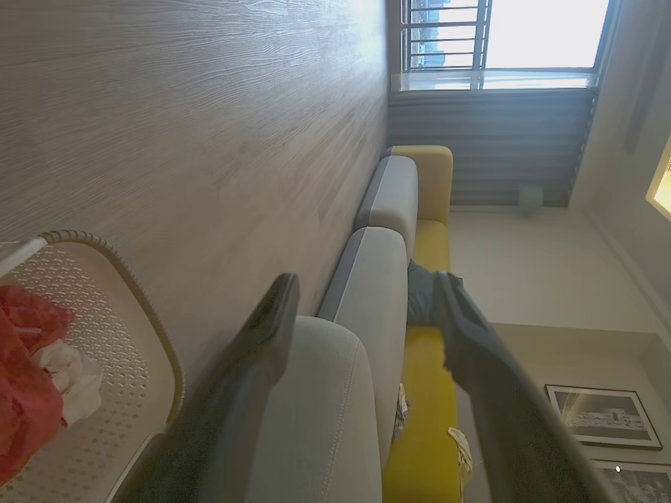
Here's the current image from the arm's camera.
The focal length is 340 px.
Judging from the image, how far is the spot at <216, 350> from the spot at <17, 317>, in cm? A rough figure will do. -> Approximately 47 centimeters.
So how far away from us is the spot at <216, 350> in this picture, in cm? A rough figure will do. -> Maybe 82 centimeters.
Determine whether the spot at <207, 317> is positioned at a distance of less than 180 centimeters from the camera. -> yep
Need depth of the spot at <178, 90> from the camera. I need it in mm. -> The camera is 657 millimeters from the spot at <178, 90>.
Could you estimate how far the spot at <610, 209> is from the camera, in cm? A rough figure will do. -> It's 314 centimeters away.
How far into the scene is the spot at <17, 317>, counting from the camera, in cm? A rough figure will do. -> About 38 centimeters.
